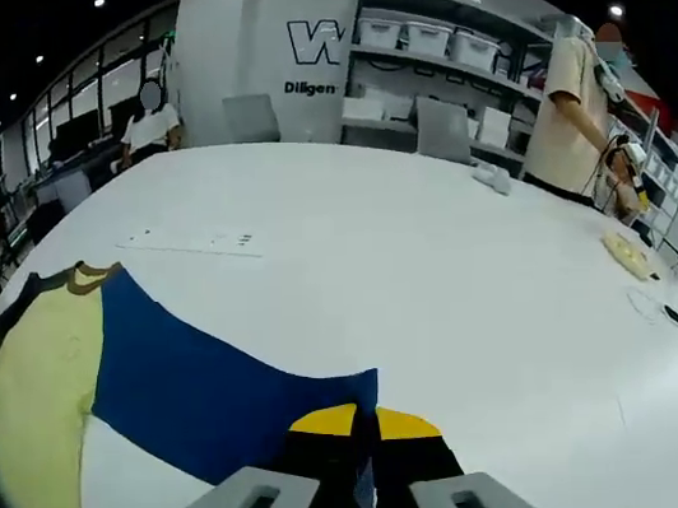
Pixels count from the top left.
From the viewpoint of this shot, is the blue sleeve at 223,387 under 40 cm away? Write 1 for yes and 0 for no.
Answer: 1
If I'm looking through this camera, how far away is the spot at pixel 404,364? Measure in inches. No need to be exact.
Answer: About 9 in from the camera.
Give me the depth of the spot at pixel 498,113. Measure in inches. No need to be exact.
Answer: The spot at pixel 498,113 sits about 63 in away.
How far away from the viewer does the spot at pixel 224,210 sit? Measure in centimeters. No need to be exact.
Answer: The camera is 43 cm from the spot at pixel 224,210.
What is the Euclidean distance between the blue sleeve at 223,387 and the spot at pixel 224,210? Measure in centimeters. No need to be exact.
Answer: It comes to 33 cm.
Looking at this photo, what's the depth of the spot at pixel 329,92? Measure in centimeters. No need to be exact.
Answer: Roughly 213 cm from the viewpoint.
